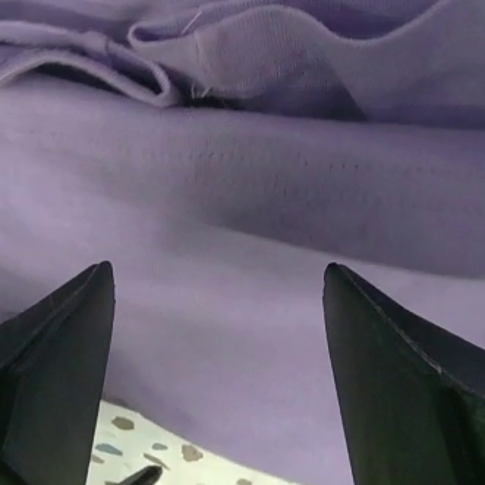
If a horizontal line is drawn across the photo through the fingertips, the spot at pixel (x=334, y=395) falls below it.
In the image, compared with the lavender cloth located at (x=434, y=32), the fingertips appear lower.
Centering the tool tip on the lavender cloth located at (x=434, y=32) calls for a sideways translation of 0.045 m right.
